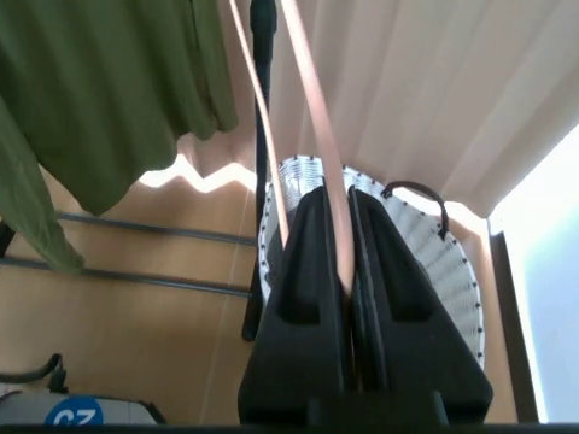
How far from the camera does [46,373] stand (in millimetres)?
929

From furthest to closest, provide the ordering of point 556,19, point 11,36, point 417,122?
1. point 417,122
2. point 556,19
3. point 11,36

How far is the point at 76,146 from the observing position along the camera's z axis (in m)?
0.68

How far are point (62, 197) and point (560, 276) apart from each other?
1.33m

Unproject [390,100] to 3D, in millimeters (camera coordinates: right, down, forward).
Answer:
(250, -284, 950)

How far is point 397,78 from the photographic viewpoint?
2.916 ft

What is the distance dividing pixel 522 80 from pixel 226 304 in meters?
0.90

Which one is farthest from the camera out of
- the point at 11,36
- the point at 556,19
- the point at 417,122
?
the point at 417,122

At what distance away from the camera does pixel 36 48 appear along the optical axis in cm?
53.7

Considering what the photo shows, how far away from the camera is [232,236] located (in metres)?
1.12

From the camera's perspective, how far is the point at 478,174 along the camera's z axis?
3.665 ft

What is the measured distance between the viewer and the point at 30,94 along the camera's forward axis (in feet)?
1.89

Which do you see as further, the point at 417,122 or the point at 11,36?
the point at 417,122

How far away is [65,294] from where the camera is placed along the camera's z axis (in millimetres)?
1034

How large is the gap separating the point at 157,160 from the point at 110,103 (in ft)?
0.52

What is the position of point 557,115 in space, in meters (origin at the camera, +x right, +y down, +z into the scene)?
(0.622, -0.236, 0.868)

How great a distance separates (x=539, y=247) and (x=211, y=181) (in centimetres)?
93.0

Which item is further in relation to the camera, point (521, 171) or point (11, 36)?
point (521, 171)

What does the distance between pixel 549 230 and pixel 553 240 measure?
0.03 metres

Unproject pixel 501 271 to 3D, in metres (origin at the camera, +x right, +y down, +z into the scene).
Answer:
(0.634, 0.164, 1.131)

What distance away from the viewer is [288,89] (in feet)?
3.02

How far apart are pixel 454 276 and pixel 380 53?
0.49m
